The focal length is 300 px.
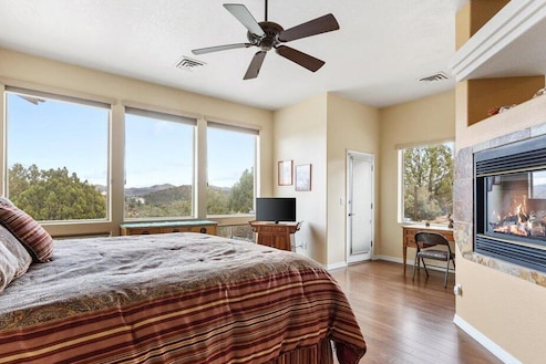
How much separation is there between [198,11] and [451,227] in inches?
167

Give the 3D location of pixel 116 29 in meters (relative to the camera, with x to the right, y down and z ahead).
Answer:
(-1.58, -1.54, 2.95)

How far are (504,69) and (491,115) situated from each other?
425mm

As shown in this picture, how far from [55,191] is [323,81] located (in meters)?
3.91

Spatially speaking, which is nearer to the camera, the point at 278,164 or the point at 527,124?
the point at 527,124

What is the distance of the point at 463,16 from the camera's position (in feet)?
9.24

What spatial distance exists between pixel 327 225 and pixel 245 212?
1534 millimetres

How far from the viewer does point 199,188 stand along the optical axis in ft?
16.0

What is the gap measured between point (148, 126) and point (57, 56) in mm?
1371

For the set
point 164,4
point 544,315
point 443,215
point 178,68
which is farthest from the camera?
point 443,215

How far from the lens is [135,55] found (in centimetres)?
352

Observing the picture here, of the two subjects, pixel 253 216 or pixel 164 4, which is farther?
pixel 253 216

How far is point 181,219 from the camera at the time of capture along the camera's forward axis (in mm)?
4684

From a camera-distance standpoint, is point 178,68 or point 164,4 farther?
point 178,68

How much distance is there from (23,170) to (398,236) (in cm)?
574

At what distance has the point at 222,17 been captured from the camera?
281 cm

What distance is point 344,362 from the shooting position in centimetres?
181

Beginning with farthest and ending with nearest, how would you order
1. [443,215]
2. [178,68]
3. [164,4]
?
[443,215] > [178,68] > [164,4]

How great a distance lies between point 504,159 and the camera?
2.35 metres

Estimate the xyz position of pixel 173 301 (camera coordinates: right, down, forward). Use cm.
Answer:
(-42, 50, 121)

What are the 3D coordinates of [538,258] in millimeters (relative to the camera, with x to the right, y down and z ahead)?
(1676, 489, 1993)

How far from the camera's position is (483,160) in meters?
2.56

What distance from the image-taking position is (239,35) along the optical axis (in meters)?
3.17
